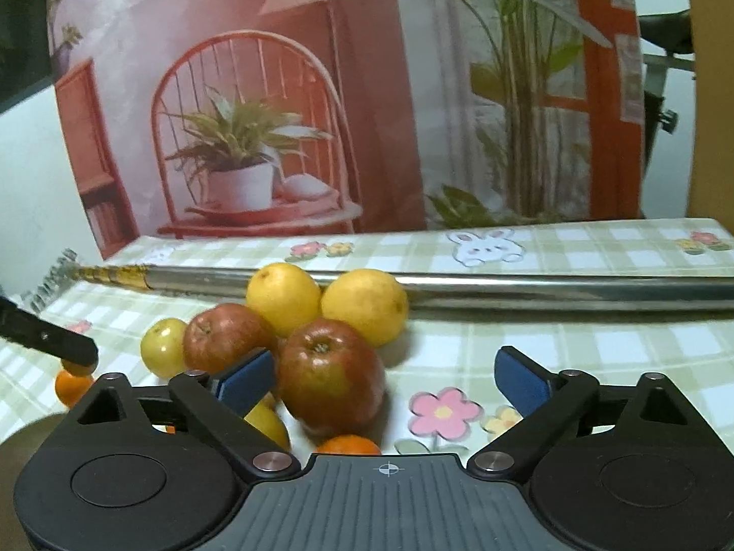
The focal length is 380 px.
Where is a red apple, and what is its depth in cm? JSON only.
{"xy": [330, 371], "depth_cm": 18.3}
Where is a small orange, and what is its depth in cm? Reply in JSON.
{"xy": [349, 444], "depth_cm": 16.5}
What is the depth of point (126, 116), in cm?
62.0
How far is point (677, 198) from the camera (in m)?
0.722
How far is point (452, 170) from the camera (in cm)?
60.3
